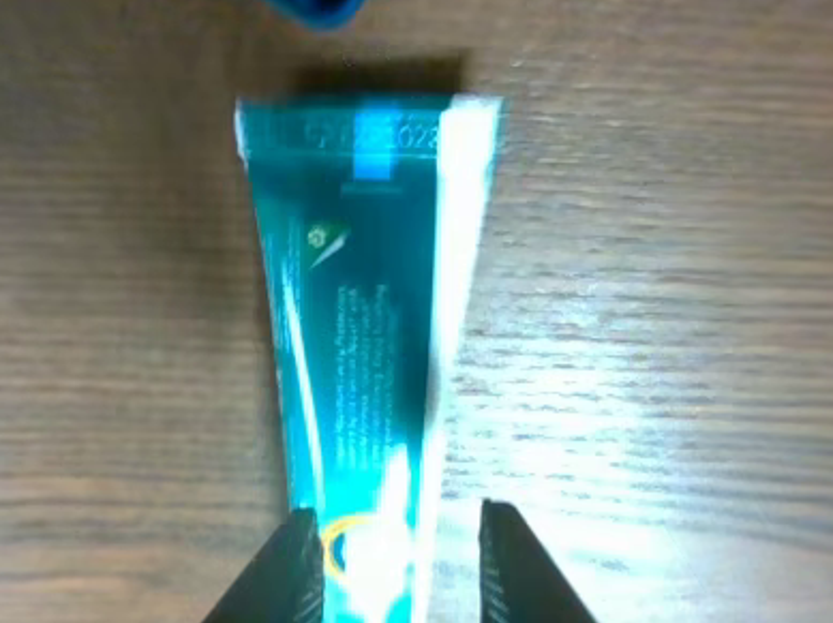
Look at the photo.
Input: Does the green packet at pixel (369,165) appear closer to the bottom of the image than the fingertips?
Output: no
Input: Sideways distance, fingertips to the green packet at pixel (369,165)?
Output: left: 0.2 centimetres
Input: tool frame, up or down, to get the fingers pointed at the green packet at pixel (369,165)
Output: up
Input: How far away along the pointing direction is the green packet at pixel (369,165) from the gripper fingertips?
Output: 2.1 centimetres
